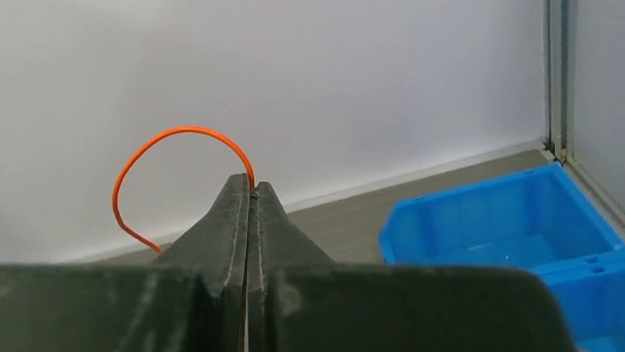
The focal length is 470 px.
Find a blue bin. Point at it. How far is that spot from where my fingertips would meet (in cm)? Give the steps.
Where the fingertips would meet: pixel (248, 190), depth ~ 14.9 cm
Blue bin: pixel (529, 220), depth ~ 61.2 cm
Forward = object depth - fingertip depth = 61.2 - 14.9 = 46.3 cm
Right of the fingertips ~ 36.4 cm
Down from the fingertips ~ 9.7 cm
Straight-line distance = sqrt(forward**2 + right**2 + down**2) = sqrt(46.3**2 + 36.4**2 + 9.7**2) = 59.7 cm
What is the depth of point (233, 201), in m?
0.120
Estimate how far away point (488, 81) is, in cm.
73.0
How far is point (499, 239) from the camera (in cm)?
63.1
